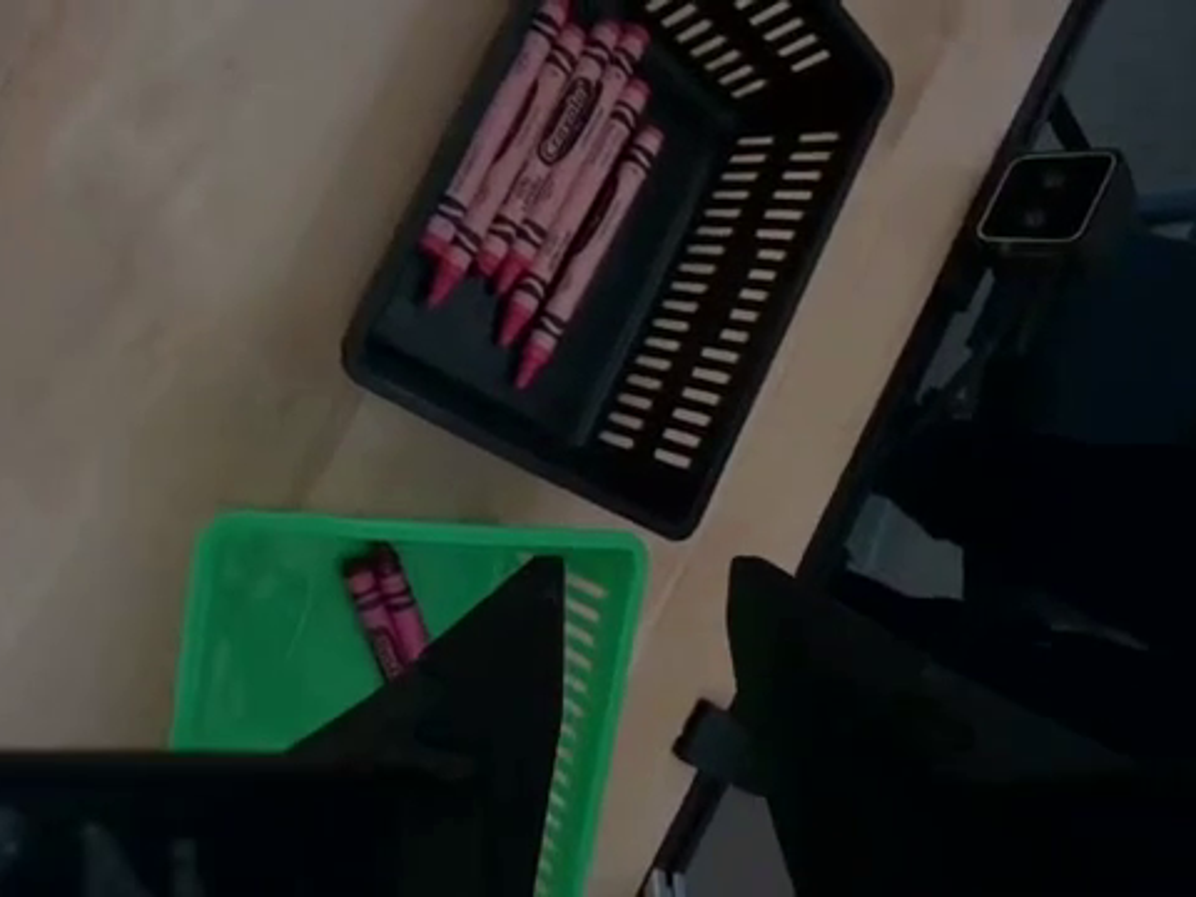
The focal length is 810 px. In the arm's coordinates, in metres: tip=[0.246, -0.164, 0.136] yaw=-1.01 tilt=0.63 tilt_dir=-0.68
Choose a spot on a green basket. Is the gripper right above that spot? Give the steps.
Green basket: pixel (277, 659)
Going straight down, the gripper lands at: (328, 459)
Error right in the picture ≈ -0.018 m
Error up in the picture ≈ -0.056 m
Picture right, in the arm's axes = (cos(yaw), sin(yaw)) = (cos(-1.01), sin(-1.01)) = (0.532, -0.847)
Picture up, in the arm's axes = (-sin(yaw), cos(yaw)) = (0.847, 0.532)
Move = error right × picture right + error up × picture up = -0.018 × (0.532, -0.847) + (-0.056) × (0.847, 0.532) = (-0.057, -0.015) m
Goal = tip + move = (0.246, -0.164) + (-0.057, -0.015) = (0.189, -0.179) m
Length of the move = √((-0.057)² + (-0.015)²) = 0.059 m
Lined up (within 0.02 m)? 0.059 ≥ 0.02, so no
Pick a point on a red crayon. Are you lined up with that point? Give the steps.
Red crayon: pixel (454, 262)
Going straight down, the gripper lands at: (328, 459)
Error right in the picture ≈ 0.034 m
Error up in the picture ≈ 0.053 m
Picture right, in the arm's axes = (cos(yaw), sin(yaw)) = (cos(-1.01), sin(-1.01)) = (0.532, -0.847)
Picture up, in the arm's axes = (-sin(yaw), cos(yaw)) = (0.847, 0.532)
Move = error right × picture right + error up × picture up = 0.034 × (0.532, -0.847) + 0.053 × (0.847, 0.532) = (0.063, -0.001) m
Goal = tip + move = (0.246, -0.164) + (0.063, -0.001) = (0.309, -0.165) m
Length of the move = √(0.063² + (-0.001)²) = 0.063 m
Lined up (within 0.02 m)? 0.063 ≥ 0.02, so no
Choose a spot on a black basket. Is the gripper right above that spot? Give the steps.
Black basket: pixel (763, 71)
Going straight down, the gripper lands at: (328, 459)
Error right in the picture ≈ 0.130 m
Error up in the picture ≈ 0.115 m
Picture right, in the arm's axes = (cos(yaw), sin(yaw)) = (cos(-1.01), sin(-1.01)) = (0.532, -0.847)
Picture up, in the arm's axes = (-sin(yaw), cos(yaw)) = (0.847, 0.532)
Move = error right × picture right + error up × picture up = 0.130 × (0.532, -0.847) + 0.115 × (0.847, 0.532) = (0.167, -0.049) m
Goal = tip + move = (0.246, -0.164) + (0.167, -0.049) = (0.413, -0.213) m
Length of the move = √(0.167² + (-0.049)²) = 0.174 m
Lined up (within 0.02 m)? 0.174 ≥ 0.02, so no
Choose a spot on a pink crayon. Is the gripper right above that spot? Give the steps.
Pink crayon: pixel (641, 153)
Going straight down, the gripper lands at: (328, 459)
Error right in the picture ≈ 0.096 m
Error up in the picture ≈ 0.089 m
Picture right, in the arm's axes = (cos(yaw), sin(yaw)) = (cos(-1.01), sin(-1.01)) = (0.532, -0.847)
Picture up, in the arm's axes = (-sin(yaw), cos(yaw)) = (0.847, 0.532)
Move = error right × picture right + error up × picture up = 0.096 × (0.532, -0.847) + 0.089 × (0.847, 0.532) = (0.126, -0.034) m
Goal = tip + move = (0.246, -0.164) + (0.126, -0.034) = (0.372, -0.198) m
Length of the move = √(0.126² + (-0.034)²) = 0.131 m
Lined up (within 0.02 m)? 0.131 ≥ 0.02, so no
